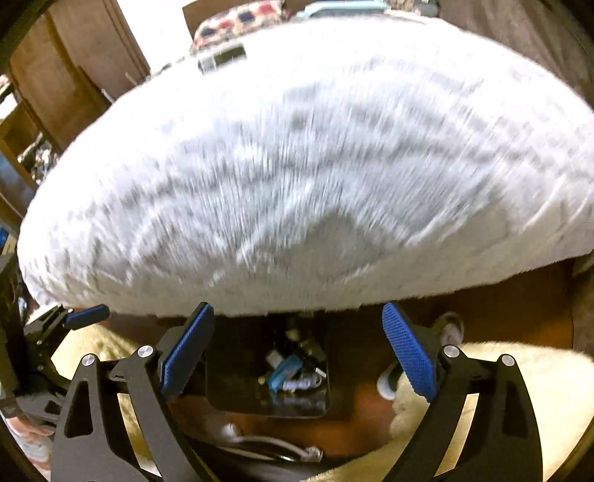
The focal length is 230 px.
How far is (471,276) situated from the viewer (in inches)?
5.84

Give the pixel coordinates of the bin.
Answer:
[230, 370]

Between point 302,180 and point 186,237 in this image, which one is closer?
point 302,180

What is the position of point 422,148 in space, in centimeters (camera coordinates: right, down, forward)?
(6.4, -4.8, 9.6)

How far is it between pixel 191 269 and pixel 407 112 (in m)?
0.168

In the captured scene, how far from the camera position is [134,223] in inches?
5.26

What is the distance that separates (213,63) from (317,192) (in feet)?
0.818

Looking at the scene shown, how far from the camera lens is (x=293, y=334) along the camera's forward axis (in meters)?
0.503

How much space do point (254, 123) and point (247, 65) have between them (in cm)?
11.4

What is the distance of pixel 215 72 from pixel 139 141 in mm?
134

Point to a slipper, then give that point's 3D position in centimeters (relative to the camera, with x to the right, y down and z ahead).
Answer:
(450, 329), at (32.1, 17.9, 37.5)

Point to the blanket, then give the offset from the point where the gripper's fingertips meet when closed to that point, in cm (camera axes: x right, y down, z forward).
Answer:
(297, 167), offset (-0.1, -7.5, -1.9)

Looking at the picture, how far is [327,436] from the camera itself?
0.373 meters

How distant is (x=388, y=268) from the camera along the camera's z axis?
0.451 feet

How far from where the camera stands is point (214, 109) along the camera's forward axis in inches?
4.86

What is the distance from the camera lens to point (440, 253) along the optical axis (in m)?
0.122

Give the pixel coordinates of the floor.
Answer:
(520, 315)

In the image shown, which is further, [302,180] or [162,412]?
[302,180]

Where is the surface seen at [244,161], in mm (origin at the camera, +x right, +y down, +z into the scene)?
(-28, -43, 114)

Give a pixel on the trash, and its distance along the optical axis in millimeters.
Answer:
(283, 375), 442 millimeters

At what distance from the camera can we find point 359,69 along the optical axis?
0.110 metres
